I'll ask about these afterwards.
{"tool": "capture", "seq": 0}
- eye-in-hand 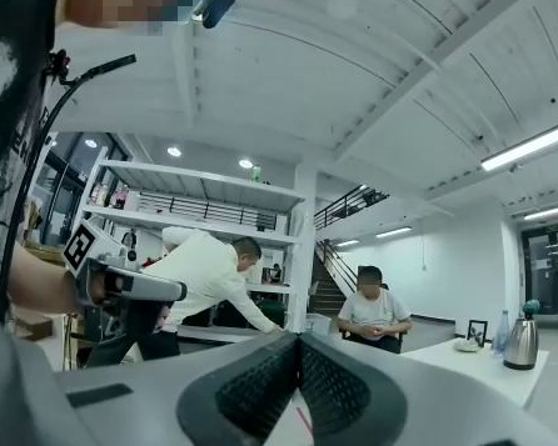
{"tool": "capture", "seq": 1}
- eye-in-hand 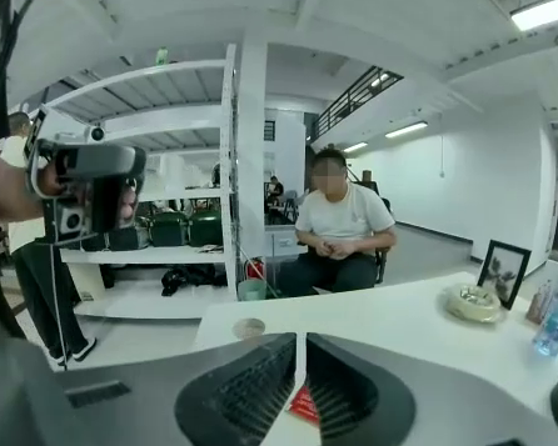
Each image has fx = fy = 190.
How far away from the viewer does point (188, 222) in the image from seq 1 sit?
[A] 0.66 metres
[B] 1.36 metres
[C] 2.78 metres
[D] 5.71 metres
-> [B] 1.36 metres
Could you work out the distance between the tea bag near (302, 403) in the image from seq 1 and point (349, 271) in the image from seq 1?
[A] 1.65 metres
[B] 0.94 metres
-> [B] 0.94 metres
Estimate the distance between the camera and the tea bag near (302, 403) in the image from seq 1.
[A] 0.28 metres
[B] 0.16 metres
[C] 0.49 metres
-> [B] 0.16 metres
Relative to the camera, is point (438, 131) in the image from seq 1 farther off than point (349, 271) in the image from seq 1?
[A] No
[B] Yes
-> [B] Yes
